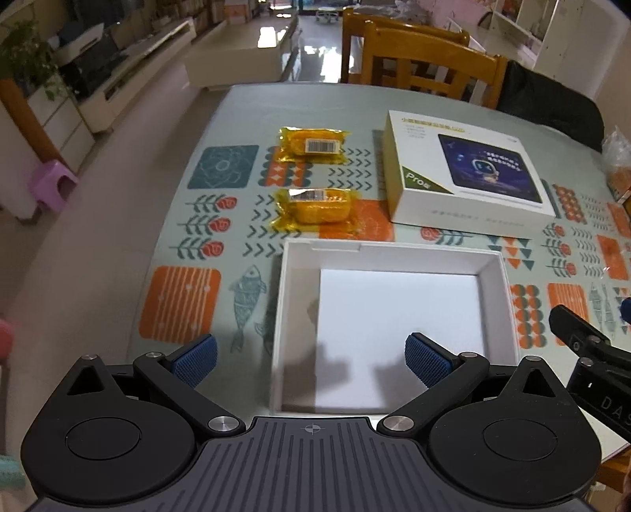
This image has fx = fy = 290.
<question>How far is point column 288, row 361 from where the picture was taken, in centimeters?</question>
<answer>30.6 centimeters</answer>
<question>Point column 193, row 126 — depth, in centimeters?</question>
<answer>167.0 centimeters</answer>
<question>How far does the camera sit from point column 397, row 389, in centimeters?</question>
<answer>28.9 centimeters</answer>
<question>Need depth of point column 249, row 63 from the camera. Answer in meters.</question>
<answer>1.653 meters</answer>
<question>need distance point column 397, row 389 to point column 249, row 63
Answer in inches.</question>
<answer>84.3 inches</answer>
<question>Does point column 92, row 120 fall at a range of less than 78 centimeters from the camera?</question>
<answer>no</answer>
